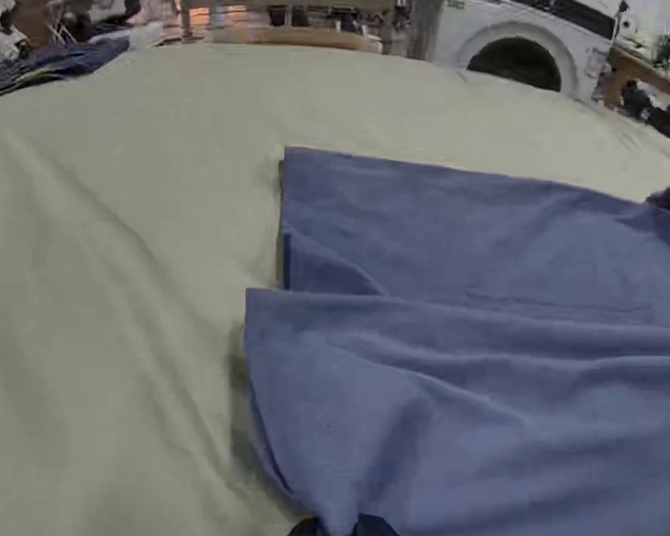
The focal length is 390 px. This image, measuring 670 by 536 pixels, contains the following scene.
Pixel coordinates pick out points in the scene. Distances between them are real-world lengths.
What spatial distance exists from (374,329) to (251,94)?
39.8cm

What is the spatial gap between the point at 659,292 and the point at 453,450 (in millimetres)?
254

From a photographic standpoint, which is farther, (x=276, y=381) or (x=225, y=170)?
(x=225, y=170)

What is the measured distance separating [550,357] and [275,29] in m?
1.897

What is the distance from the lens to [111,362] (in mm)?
174

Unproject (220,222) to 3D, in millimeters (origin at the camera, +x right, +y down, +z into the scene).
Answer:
(-77, -33, 262)

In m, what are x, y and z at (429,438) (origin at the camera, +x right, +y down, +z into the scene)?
(0.042, 0.073, 0.155)

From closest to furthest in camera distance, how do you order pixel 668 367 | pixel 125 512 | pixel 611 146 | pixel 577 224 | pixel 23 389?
pixel 125 512 → pixel 23 389 → pixel 668 367 → pixel 577 224 → pixel 611 146

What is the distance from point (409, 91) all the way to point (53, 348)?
55.1 cm

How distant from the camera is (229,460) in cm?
14.7

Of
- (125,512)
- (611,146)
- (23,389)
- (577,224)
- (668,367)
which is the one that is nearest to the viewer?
(125,512)

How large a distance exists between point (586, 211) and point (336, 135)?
0.254m

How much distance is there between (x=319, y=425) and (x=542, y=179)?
0.370m

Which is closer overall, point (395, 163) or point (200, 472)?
point (200, 472)

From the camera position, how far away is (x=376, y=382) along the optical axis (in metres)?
0.167

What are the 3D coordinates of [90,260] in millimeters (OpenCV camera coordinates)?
(-159, -11, 225)

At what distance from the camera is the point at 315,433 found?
0.146m

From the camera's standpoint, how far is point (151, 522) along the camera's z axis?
12.3cm

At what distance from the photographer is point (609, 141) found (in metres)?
0.575

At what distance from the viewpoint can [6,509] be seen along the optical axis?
111mm

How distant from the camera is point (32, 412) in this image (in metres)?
0.148

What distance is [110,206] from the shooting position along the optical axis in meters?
0.269

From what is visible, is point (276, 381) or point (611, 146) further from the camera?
point (611, 146)
